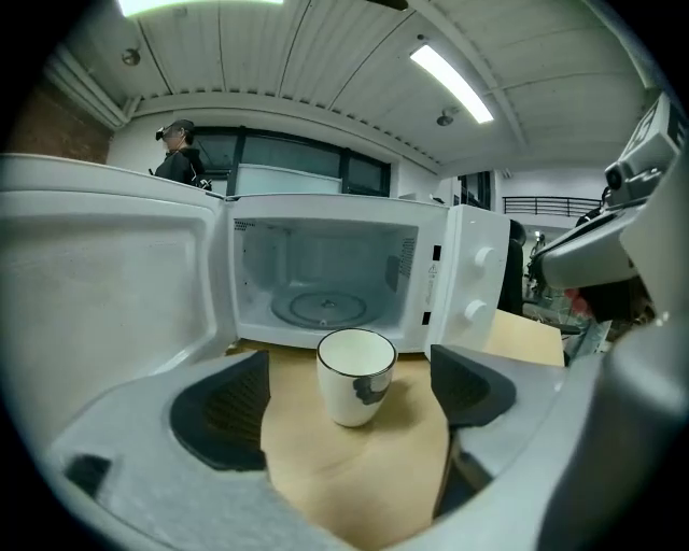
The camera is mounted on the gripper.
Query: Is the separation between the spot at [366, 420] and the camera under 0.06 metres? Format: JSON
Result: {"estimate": false}
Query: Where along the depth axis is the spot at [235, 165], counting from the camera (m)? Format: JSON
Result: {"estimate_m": 1.61}
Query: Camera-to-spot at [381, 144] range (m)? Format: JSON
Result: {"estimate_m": 2.08}
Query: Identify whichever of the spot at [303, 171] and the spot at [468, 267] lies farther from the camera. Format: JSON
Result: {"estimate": "spot at [303, 171]"}
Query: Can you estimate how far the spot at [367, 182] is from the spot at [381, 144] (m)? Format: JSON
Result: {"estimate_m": 0.64}
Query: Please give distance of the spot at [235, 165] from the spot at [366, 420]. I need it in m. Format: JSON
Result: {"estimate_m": 2.61}
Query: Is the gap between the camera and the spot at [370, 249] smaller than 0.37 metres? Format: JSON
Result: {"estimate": false}
